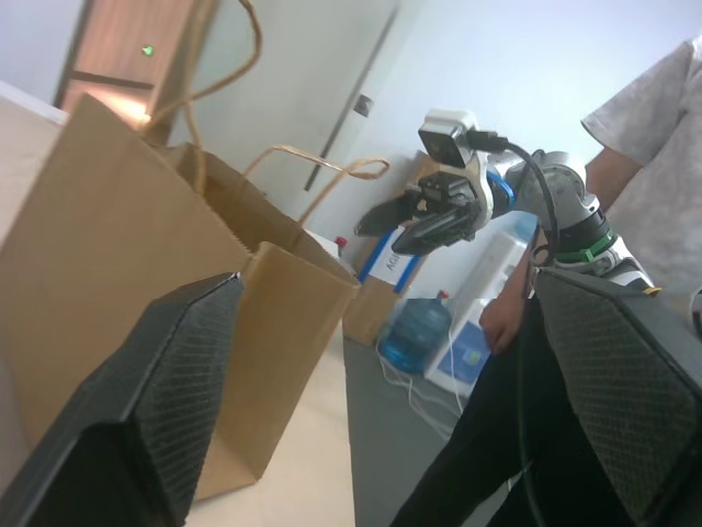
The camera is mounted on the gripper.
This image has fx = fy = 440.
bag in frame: yes
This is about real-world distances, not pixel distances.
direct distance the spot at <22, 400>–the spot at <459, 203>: 0.36 m
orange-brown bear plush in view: no
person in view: yes
